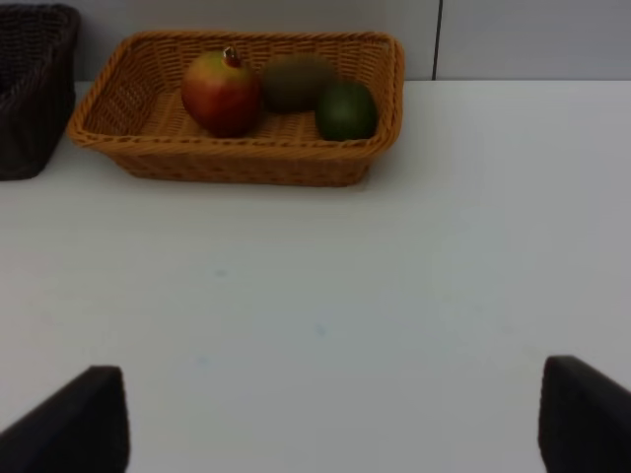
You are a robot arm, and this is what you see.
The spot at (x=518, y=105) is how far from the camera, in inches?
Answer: 25.1
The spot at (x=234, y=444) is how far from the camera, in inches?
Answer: 15.4
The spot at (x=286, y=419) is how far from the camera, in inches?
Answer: 15.8
